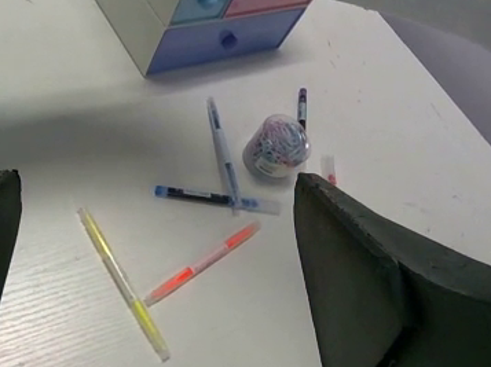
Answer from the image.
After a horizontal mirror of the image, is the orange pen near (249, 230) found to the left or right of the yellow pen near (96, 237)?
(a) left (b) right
(a) left

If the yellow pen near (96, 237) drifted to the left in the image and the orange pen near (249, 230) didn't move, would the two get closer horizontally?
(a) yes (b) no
(b) no

